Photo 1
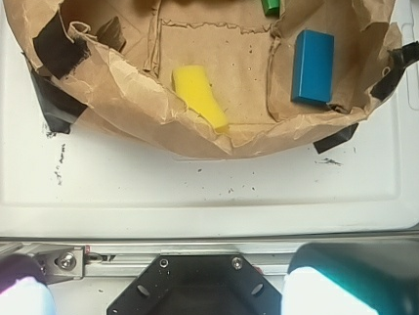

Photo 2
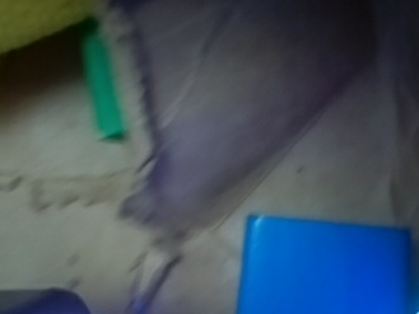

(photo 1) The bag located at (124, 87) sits six inches from the camera.
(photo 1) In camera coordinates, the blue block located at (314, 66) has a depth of eleven inches.
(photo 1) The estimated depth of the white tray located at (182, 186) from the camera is eleven inches.
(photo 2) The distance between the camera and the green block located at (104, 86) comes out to three inches.
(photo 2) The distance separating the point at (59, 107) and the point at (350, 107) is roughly three inches.
